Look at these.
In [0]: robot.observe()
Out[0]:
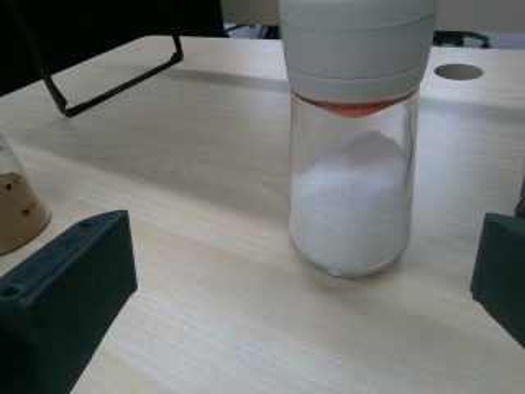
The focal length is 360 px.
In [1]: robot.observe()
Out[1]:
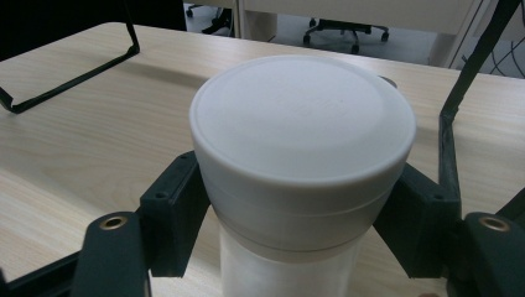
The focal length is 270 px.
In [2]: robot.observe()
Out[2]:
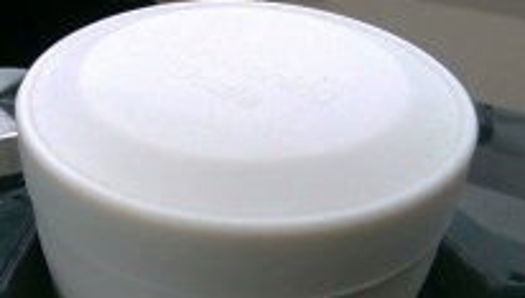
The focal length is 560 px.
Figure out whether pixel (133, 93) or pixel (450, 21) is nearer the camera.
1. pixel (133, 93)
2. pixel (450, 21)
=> 1. pixel (133, 93)
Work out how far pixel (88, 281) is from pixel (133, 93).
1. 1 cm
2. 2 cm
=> 2. 2 cm
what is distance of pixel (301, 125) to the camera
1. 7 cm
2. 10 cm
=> 1. 7 cm
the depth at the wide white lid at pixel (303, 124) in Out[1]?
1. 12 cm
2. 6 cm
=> 2. 6 cm
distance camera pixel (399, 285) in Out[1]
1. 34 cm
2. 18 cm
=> 2. 18 cm
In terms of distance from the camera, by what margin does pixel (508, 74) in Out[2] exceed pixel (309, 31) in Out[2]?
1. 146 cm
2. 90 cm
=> 1. 146 cm
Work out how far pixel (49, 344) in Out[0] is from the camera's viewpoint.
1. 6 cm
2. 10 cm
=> 1. 6 cm
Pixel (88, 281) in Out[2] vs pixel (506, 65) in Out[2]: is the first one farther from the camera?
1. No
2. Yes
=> 1. No
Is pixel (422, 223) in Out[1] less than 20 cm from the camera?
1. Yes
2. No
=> 1. Yes
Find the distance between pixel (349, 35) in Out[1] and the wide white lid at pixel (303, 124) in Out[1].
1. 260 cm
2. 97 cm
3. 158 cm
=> 1. 260 cm
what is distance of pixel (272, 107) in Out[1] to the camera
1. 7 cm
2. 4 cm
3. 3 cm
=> 1. 7 cm
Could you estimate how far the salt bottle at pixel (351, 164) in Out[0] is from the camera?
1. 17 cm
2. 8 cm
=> 1. 17 cm
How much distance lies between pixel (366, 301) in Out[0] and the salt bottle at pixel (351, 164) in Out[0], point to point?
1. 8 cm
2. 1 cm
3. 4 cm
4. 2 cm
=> 1. 8 cm
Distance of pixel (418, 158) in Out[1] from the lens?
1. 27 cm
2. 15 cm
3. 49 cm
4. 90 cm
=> 1. 27 cm
